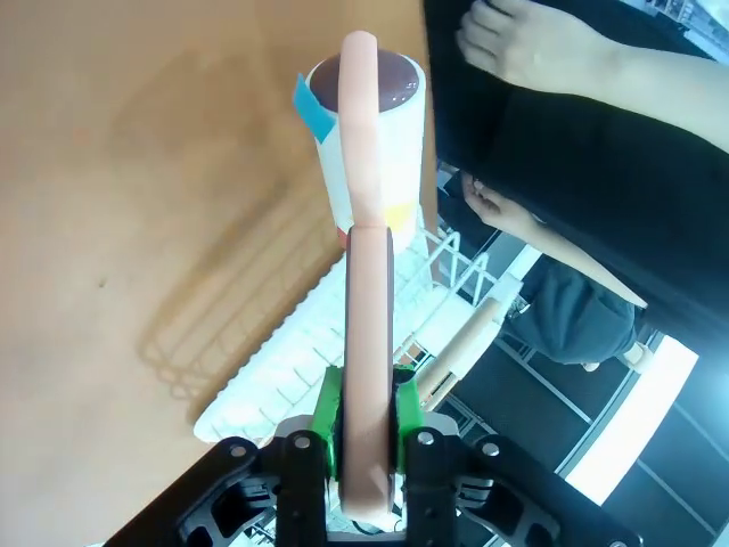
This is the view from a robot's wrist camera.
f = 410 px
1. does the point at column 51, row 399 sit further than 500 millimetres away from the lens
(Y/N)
N
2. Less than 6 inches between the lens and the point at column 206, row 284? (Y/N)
N
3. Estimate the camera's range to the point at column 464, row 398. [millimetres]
4710 millimetres
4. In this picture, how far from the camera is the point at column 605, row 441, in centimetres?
397.7 centimetres
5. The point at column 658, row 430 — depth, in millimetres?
3849 millimetres
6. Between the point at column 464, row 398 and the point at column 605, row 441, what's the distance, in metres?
1.829 metres
